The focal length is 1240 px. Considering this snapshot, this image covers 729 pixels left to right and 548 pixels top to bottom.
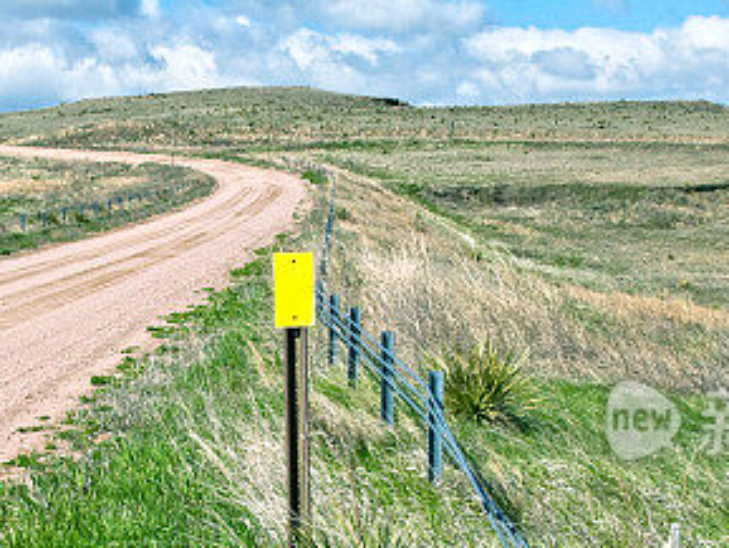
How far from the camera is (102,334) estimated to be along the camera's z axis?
16.3 m

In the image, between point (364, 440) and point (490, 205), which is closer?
point (364, 440)

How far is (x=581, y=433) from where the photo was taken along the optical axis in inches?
457

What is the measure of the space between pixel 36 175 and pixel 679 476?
61.3 metres

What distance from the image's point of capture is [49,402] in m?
11.6

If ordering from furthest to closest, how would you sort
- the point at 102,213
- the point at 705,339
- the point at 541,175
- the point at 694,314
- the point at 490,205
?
the point at 541,175 > the point at 490,205 > the point at 102,213 > the point at 694,314 > the point at 705,339

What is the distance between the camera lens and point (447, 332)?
15.0m

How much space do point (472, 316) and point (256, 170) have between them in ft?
177

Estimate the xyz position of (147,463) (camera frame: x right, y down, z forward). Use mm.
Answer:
(-1484, 1295, 8330)

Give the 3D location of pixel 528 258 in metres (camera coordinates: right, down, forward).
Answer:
(4.03, -0.30, 32.72)

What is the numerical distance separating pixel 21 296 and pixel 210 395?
10915mm

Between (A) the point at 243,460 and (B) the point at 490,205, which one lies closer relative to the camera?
(A) the point at 243,460

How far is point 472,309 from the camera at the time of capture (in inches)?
628

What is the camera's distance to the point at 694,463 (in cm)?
1024

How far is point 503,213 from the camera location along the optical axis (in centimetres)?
5439

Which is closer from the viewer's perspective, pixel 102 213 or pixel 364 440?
pixel 364 440

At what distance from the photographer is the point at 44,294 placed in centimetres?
2095

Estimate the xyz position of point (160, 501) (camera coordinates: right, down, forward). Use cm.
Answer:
(-124, 139, 741)

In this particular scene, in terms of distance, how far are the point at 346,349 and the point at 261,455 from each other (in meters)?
5.20

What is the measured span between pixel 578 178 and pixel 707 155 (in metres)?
22.9

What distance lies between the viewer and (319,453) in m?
8.50

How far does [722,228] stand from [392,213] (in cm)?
1717

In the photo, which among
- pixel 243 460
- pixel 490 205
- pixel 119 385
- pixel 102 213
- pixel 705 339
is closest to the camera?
pixel 243 460
